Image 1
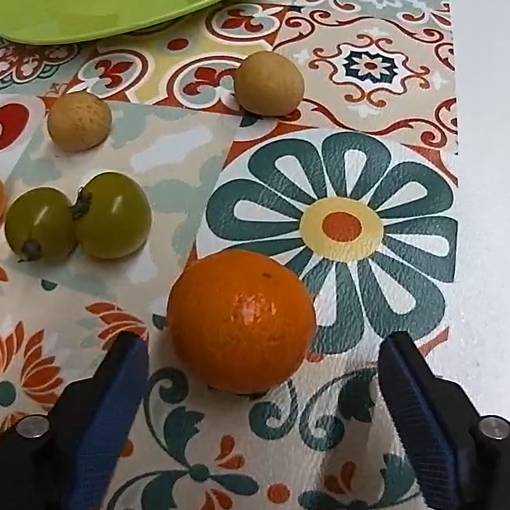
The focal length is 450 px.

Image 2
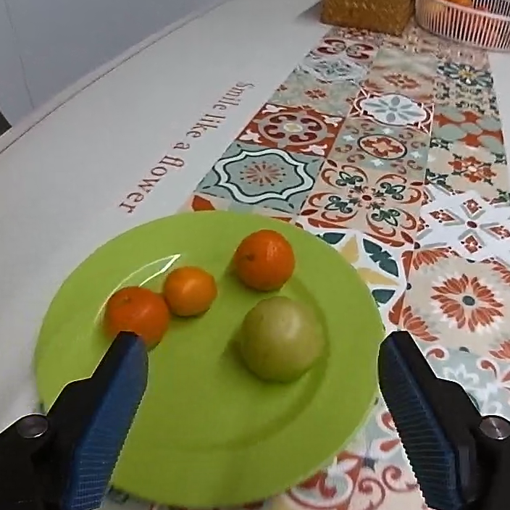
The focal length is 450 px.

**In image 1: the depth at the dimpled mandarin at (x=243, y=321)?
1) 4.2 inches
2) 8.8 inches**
1)

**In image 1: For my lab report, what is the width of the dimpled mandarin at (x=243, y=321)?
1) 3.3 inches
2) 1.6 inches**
2)

